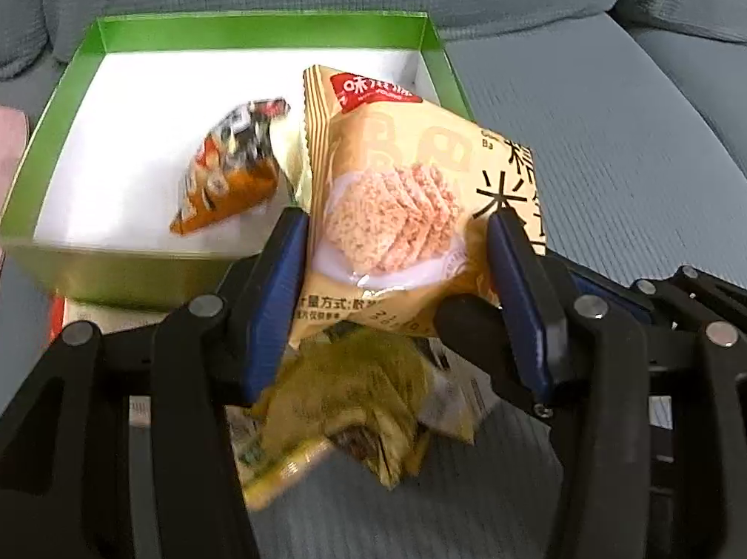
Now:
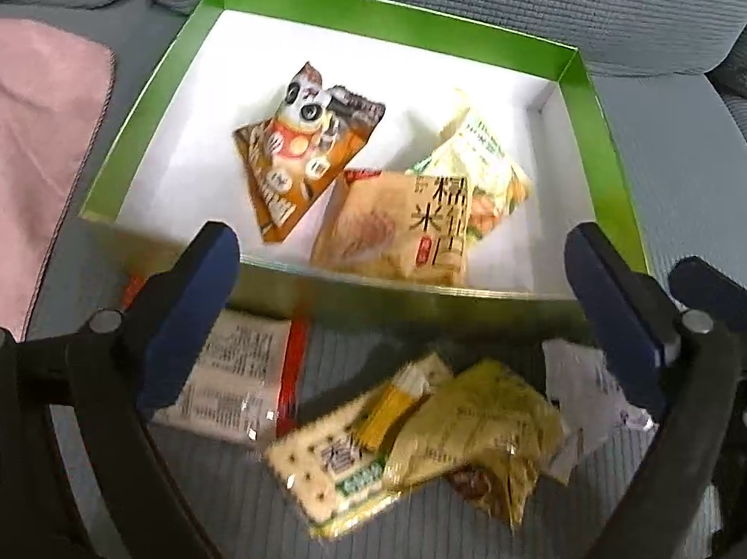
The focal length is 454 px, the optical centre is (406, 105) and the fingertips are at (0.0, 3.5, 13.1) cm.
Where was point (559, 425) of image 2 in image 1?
[428, 375]
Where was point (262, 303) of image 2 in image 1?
[164, 296]
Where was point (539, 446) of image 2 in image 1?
[402, 397]
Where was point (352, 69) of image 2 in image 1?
[225, 81]
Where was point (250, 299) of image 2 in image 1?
[156, 295]
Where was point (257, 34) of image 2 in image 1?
[139, 67]
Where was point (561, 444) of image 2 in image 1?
[443, 396]
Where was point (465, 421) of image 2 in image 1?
[325, 379]
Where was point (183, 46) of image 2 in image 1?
[69, 92]
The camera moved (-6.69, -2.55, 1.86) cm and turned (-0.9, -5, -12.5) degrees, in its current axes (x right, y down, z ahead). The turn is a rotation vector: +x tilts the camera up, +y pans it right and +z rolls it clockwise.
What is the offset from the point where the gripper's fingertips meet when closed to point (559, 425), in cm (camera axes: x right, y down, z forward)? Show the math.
Match in image 1: (428, 375)
Lens distortion: too large to triangulate
Depth by eye ~ 15.1 cm
Right of the camera ~ 6.5 cm
Down from the camera ~ 13.7 cm
From the fingertips = (right, down, depth) - fingertips = (6.5, 13.7, 15.1) - (0.0, 3.5, 13.1) = (6.5, 10.2, 2.0) cm
Between the fingers? no
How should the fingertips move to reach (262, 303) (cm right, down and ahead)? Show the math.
Match in image 1: (164, 296)
Lens distortion: too large to triangulate
Depth by eye ~ 19.1 cm
Right of the camera ~ -6.8 cm
Down from the camera ~ 9.3 cm
From the fingertips = (right, down, depth) - fingertips = (-6.8, 9.3, 19.1) - (0.0, 3.5, 13.1) = (-6.8, 5.8, 6.0) cm
Between the fingers? no
